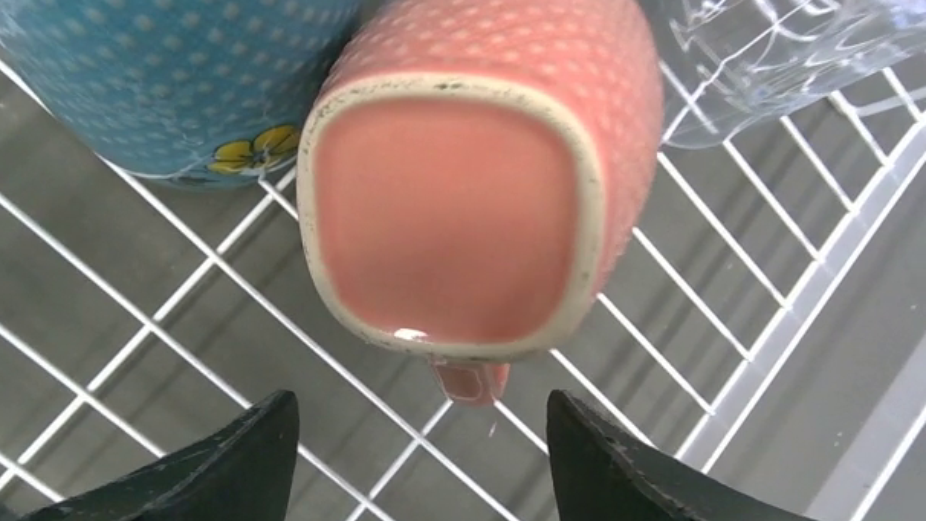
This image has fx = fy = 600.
If this image were rotated 180 degrees, on which side of the salmon-pink mug at column 483, row 133 would the blue mug at column 184, row 61 be, left or right? right
Would pulling the blue mug at column 184, row 61 toward the salmon-pink mug at column 483, row 133 mean dragging it to the left in the image? no
